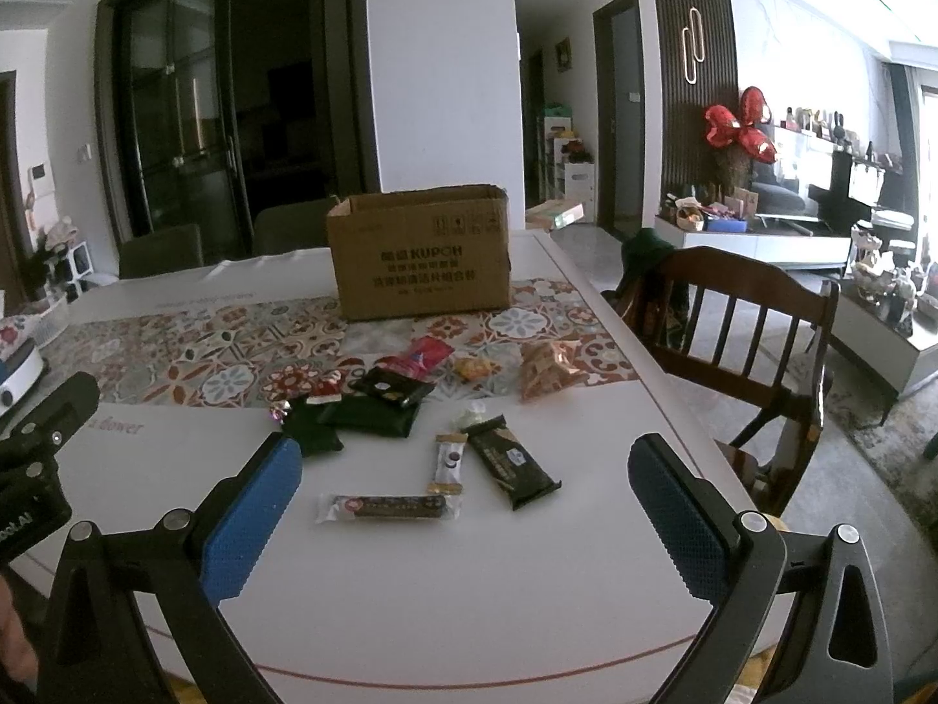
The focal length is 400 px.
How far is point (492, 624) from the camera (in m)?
0.184
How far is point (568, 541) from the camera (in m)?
0.234
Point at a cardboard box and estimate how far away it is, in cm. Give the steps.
Pixel: (428, 252)
Opposite edges: (332, 259), (508, 244)
Size in the image = √((508 − 332)² + (259 − 244)²) = 177 px
True size ≈ 22.6 cm
Depth = focal length × true size ÷ size in the image = 400 × 22.6 ÷ 177 = 51.1 cm
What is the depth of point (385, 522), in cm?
25.7
